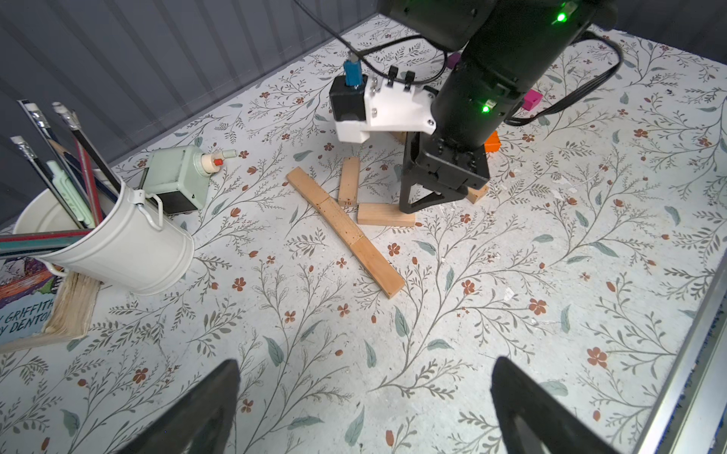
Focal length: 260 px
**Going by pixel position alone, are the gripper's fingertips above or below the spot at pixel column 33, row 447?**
The gripper's fingertips appear above the spot at pixel column 33, row 447 in the photo.

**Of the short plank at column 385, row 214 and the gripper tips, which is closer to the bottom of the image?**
The gripper tips are nearer the bottom of the image than the short plank at column 385, row 214.

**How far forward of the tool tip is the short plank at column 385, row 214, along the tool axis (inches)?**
For the fingertips to be even with the short plank at column 385, row 214, the arm must advance 9.6 in.

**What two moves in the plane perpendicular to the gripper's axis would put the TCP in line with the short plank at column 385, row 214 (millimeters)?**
Aligning the claw with the short plank at column 385, row 214 in gripper coordinates takes 29 mm to the right and 51 mm down.

